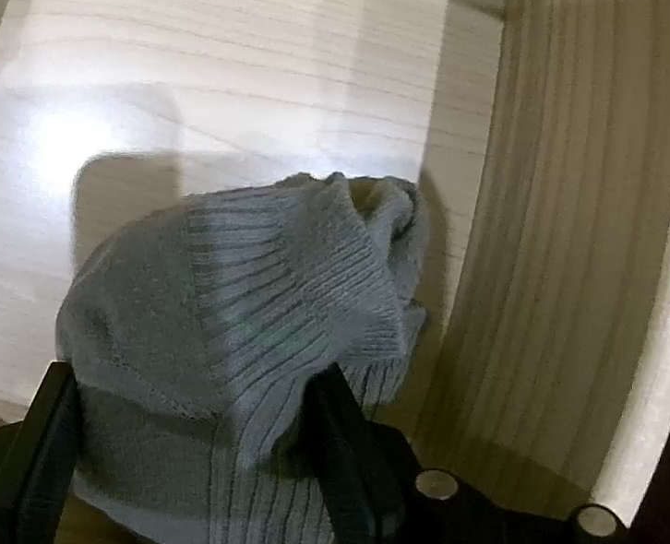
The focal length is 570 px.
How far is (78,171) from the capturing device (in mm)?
131

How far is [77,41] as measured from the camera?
0.411ft

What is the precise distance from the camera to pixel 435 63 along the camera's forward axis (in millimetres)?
154

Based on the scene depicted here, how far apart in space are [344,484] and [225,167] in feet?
0.28

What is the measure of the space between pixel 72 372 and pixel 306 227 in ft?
0.17

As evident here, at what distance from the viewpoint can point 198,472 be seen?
9.6cm

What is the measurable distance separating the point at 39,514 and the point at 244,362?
4.1 centimetres

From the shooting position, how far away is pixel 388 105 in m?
0.15

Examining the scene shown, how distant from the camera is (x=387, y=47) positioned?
0.15 m

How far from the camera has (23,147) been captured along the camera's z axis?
0.412 feet

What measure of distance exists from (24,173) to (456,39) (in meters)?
0.13

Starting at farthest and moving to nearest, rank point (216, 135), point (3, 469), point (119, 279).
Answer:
point (216, 135)
point (119, 279)
point (3, 469)

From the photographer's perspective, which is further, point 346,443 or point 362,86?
point 362,86

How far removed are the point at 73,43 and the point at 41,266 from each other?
5.9 centimetres

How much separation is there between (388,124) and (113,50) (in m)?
0.07

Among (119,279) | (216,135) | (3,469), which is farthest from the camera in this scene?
(216,135)

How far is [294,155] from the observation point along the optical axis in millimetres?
145

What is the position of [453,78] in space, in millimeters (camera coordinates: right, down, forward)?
(36, -54, 157)

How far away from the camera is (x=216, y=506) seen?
98 mm

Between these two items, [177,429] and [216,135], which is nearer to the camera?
[177,429]

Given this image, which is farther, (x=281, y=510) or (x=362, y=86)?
(x=362, y=86)

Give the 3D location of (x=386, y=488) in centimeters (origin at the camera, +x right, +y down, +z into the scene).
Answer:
(0.9, 3.1, 7.9)

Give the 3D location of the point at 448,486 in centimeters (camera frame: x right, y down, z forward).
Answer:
(1.8, 3.1, 8.0)
